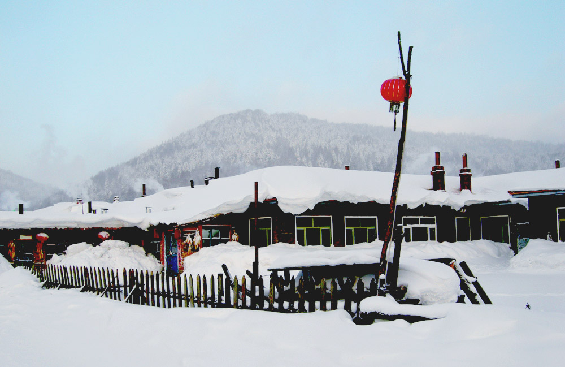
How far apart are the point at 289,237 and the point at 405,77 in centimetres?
1263

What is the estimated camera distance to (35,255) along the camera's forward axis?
22.8m

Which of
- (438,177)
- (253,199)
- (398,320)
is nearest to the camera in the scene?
(398,320)

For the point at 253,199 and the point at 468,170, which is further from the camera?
the point at 468,170

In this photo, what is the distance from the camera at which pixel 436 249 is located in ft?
64.7

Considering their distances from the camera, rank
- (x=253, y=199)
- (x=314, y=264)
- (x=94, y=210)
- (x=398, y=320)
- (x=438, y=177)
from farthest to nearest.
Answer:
(x=94, y=210) > (x=438, y=177) > (x=253, y=199) > (x=314, y=264) > (x=398, y=320)

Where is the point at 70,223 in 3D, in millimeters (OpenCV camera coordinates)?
(-11778, 2233, 23297)

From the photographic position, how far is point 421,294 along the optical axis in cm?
618

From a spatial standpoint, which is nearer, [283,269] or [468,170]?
[283,269]

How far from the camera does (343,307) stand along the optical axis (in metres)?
6.49

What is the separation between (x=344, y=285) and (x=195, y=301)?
3.55 m

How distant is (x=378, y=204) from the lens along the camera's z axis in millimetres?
20203

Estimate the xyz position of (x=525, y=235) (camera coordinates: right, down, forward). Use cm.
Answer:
(1196, 256, 2062)

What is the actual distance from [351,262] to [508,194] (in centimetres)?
1791

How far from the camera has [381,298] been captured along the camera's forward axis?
5.83 metres

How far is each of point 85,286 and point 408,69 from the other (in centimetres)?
1091

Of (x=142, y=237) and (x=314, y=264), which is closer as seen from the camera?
(x=314, y=264)

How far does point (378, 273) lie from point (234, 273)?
426 inches

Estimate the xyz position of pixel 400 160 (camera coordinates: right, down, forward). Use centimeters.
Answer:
(199, -38, 705)

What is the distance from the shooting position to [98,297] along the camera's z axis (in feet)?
36.0

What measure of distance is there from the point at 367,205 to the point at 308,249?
12.7 ft

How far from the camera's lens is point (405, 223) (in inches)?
847

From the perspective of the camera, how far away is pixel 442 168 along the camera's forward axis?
23297 mm
